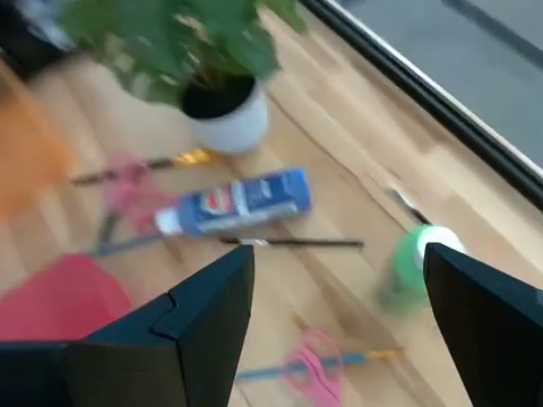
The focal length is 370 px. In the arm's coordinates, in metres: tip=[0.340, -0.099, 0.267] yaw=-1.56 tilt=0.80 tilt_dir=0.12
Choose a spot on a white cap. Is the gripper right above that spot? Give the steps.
White cap: pixel (439, 231)
Where the gripper would land: (356, 339)
Gap right in the picture ≈ 0.058 m
Gap up in the picture ≈ 0.054 m
Picture right, in the arm's axes = (cos(yaw), sin(yaw)) = (cos(-1.56), sin(-1.56)) = (0.011, -1.000)
Picture up, in the arm's axes = (-sin(yaw), cos(yaw)) = (1.000, 0.011)
Move = gap right · picture right + gap up · picture up = 0.058 · (0.011, -1.000) + 0.054 · (1.000, 0.011) = (0.055, -0.057) m
New position = tip + move = (0.340, -0.099) + (0.055, -0.057) = (0.395, -0.156) m
Length of the move = √(0.055² + (-0.057)²) = 0.079 m
Lined up (within 0.02 m)? 0.079 ≥ 0.02, so no
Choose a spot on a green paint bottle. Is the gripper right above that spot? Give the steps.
Green paint bottle: pixel (408, 287)
Where the gripper would land: (356, 339)
Gap right in the picture ≈ 0.037 m
Gap up in the picture ≈ 0.024 m
Picture right, in the arm's axes = (cos(yaw), sin(yaw)) = (cos(-1.56), sin(-1.56)) = (0.011, -1.000)
Picture up, in the arm's axes = (-sin(yaw), cos(yaw)) = (1.000, 0.011)
Move = gap right · picture right + gap up · picture up = 0.037 · (0.011, -1.000) + 0.024 · (1.000, 0.011) = (0.024, -0.037) m
New position = tip + move = (0.340, -0.099) + (0.024, -0.037) = (0.364, -0.136) m
Length of the move = √(0.024² + (-0.037)²) = 0.044 m
Lined up (within 0.02 m)? 0.044 ≥ 0.02, so no
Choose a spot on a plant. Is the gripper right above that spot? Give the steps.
Plant: pixel (167, 43)
Where the gripper would land: (356, 339)
Gap right in the picture ≈ -0.134 m
Gap up in the picture ≈ 0.202 m
Picture right, in the arm's axes = (cos(yaw), sin(yaw)) = (cos(-1.56), sin(-1.56)) = (0.011, -1.000)
Picture up, in the arm's axes = (-sin(yaw), cos(yaw)) = (1.000, 0.011)
Move = gap right · picture right + gap up · picture up = -0.134 · (0.011, -1.000) + 0.202 · (1.000, 0.011) = (0.201, 0.136) m
New position = tip + move = (0.340, -0.099) + (0.201, 0.136) = (0.541, 0.037) m
Length of the move = √(0.201² + 0.136²) = 0.243 m
Lined up (within 0.02 m)? 0.243 ≥ 0.02, so no
